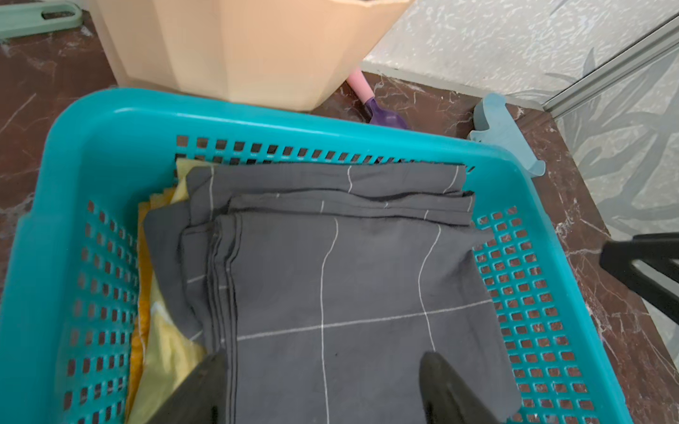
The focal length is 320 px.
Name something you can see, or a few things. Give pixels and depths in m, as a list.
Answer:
- basket (263, 119): 0.180 m
- pillowcase (337, 301): 0.224 m

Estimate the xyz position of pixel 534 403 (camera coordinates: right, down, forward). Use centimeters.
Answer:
(16.9, 15.5, 30.0)

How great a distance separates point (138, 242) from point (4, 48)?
18.4cm

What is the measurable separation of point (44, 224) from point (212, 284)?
0.264 feet

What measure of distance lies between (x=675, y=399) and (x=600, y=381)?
38.2cm

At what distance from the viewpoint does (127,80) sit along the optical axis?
7.42 inches

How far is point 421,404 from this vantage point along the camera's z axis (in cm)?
24.1

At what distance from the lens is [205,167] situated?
183 mm

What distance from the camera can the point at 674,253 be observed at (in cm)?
18.4

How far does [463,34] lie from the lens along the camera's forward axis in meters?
0.459

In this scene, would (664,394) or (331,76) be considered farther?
(664,394)

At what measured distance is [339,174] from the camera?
0.749 feet

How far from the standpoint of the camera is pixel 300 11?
12.7 cm

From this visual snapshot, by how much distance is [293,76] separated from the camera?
0.169 metres

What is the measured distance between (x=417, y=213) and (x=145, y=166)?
7.69 inches

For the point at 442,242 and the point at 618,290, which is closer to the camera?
the point at 442,242

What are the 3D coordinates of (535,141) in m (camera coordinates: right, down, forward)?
(0.344, -0.118, 0.574)

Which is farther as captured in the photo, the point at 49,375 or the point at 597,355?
the point at 597,355
